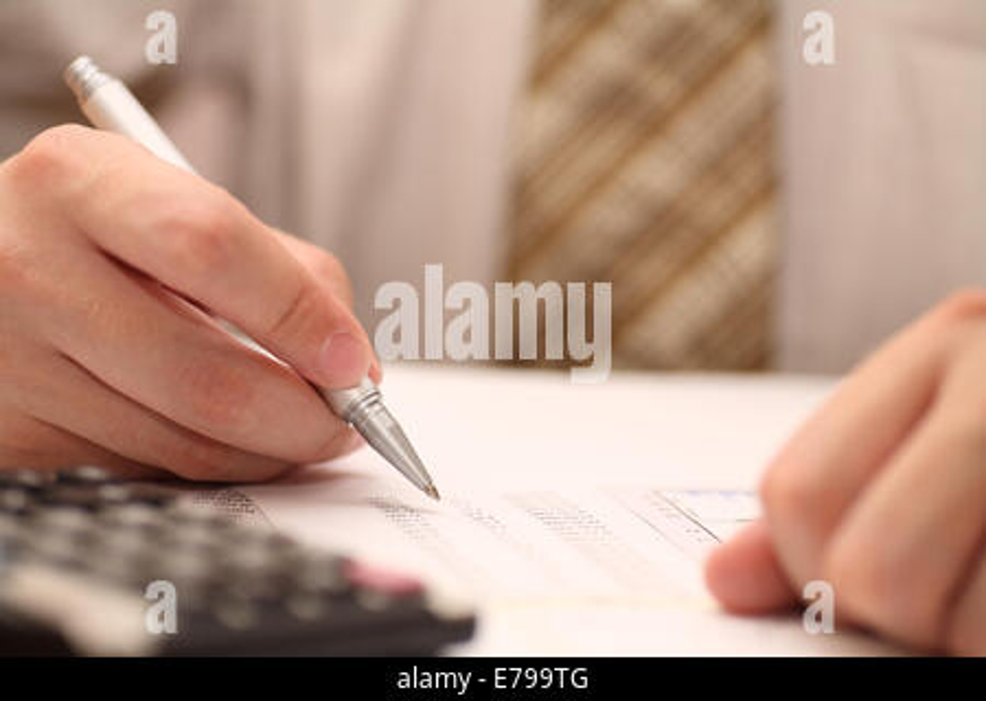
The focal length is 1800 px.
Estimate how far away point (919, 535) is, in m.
0.278
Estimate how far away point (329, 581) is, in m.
0.290
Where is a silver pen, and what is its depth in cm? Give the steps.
Pixel: (156, 141)
Edge pixels: (77, 62), (432, 496)
Size in the image = sqrt((432 - 77)^2 + (496 - 62)^2) = 561 px
Actual size ≈ 12.3 cm
Depth = focal length * actual size / size in the image = 1800 * 12.3 / 561 = 39.5 cm
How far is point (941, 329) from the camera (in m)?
0.291
